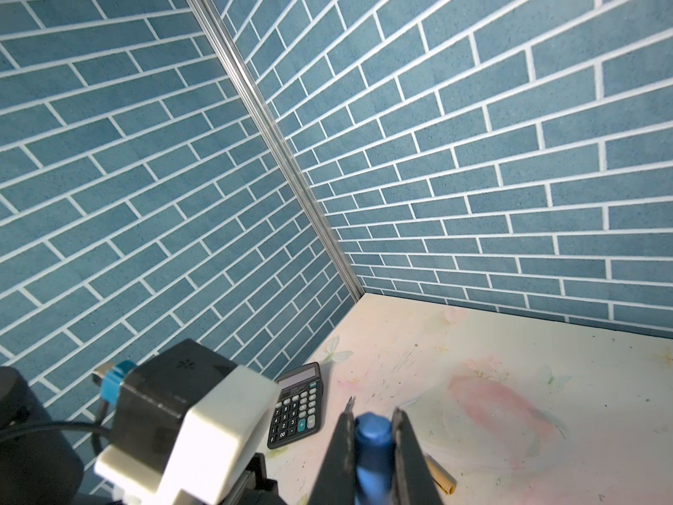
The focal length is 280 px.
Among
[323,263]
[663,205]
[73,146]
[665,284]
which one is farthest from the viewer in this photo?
[323,263]

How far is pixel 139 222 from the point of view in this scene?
591mm

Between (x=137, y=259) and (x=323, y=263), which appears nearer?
(x=137, y=259)

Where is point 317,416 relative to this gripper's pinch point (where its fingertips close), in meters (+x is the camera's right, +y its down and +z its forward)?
(-0.045, 0.255, 0.474)

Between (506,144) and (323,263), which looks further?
(323,263)

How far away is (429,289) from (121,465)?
2.159 ft

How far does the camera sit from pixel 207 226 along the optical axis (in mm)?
663

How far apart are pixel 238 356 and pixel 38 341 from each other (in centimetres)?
32.4

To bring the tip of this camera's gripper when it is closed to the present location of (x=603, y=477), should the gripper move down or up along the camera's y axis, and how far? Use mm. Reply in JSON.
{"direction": "down", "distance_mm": 193}

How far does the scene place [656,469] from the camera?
269mm

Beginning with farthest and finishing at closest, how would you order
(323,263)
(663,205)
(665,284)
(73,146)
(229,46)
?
(323,263) → (229,46) → (73,146) → (665,284) → (663,205)

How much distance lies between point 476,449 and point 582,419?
14.9cm

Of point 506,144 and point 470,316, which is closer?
point 506,144

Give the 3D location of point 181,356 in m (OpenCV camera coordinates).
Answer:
(-0.053, 0.034, 0.105)

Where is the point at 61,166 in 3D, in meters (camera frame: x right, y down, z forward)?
(-0.446, -0.131, 0.531)

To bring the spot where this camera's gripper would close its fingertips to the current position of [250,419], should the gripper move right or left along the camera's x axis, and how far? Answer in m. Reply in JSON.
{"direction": "left", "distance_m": 0.037}

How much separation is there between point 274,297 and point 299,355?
6.91 inches

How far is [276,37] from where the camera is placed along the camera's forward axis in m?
0.581

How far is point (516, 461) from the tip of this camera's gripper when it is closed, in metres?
0.403

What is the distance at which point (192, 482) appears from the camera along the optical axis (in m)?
0.090

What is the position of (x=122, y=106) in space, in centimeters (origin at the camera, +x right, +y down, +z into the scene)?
(-38.4, -24.8, 58.1)

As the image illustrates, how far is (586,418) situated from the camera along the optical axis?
339mm

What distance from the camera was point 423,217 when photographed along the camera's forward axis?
56.6 cm

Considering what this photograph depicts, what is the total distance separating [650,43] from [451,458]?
51.5 cm

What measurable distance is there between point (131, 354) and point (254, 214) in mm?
359

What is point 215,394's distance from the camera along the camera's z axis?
95mm

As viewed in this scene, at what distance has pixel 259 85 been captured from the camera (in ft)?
2.286
